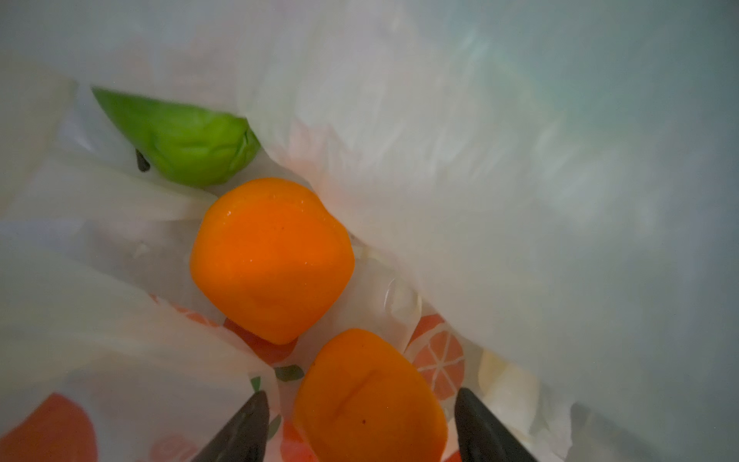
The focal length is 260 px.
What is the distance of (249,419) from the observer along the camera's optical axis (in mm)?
79

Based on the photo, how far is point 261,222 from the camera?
114mm

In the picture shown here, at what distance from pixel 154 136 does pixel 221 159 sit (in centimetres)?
2.4

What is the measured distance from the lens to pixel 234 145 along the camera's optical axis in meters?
0.110

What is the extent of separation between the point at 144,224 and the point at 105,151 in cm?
4.2

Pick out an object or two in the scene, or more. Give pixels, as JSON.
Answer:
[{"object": "orange fruit", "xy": [370, 399]}]

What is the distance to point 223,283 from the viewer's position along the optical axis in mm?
113

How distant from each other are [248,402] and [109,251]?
0.119 meters

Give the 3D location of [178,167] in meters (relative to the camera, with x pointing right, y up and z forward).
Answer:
(-0.080, 0.035, 0.114)

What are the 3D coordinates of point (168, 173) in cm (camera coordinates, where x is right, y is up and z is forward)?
(-8.8, 3.4, 11.9)

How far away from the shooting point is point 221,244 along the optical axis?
112 mm

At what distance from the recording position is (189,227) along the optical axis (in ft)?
0.486

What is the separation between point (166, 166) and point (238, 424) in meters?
0.103

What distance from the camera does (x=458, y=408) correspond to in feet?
0.286

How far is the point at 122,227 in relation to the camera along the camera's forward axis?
13.9 centimetres
